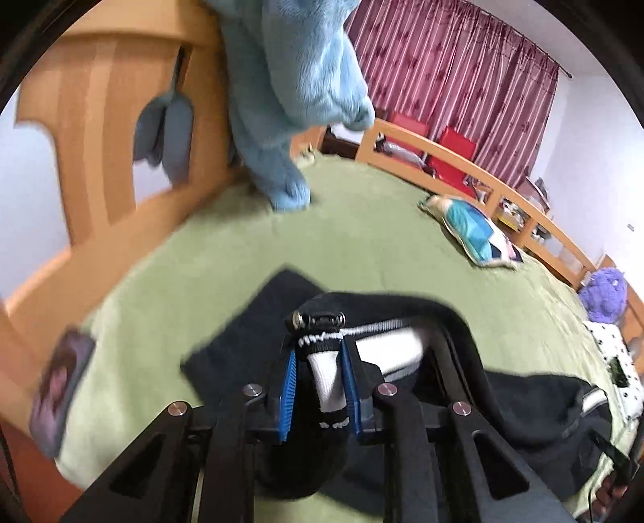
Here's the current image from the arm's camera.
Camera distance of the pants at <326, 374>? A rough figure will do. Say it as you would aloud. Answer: eleven centimetres
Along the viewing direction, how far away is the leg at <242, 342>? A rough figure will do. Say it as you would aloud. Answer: twenty-three centimetres
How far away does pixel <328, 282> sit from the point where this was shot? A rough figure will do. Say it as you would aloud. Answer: thirty-seven centimetres
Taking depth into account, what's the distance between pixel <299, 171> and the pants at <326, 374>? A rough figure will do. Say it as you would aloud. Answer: fifty-two centimetres
